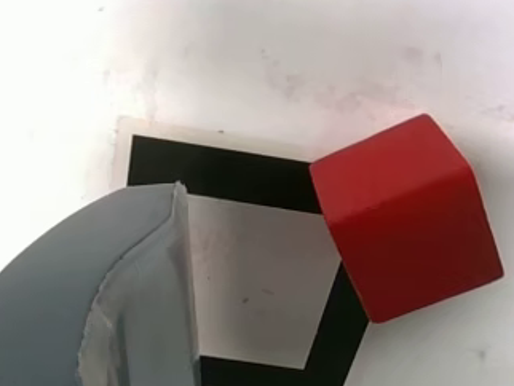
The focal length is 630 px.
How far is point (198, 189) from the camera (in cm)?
21.2
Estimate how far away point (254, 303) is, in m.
0.236
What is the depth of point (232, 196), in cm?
21.3
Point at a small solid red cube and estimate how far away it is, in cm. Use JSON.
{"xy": [398, 192], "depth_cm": 16.9}
